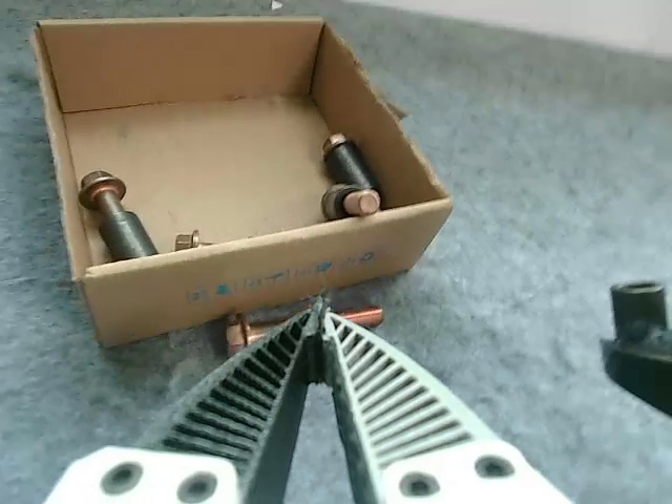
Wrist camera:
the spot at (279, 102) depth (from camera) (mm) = 308
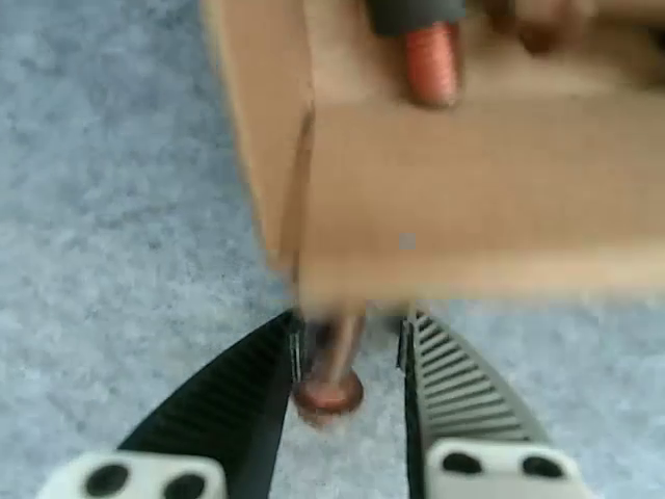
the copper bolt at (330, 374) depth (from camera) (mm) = 120
